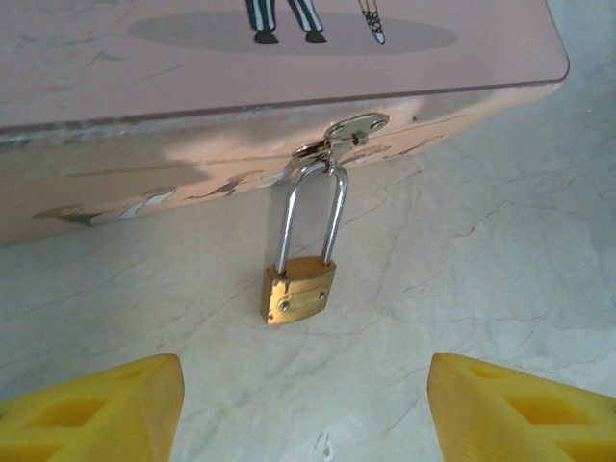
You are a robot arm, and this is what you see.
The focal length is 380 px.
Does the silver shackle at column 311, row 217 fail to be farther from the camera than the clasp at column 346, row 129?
No
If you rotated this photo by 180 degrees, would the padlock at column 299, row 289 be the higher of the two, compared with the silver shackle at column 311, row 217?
Yes
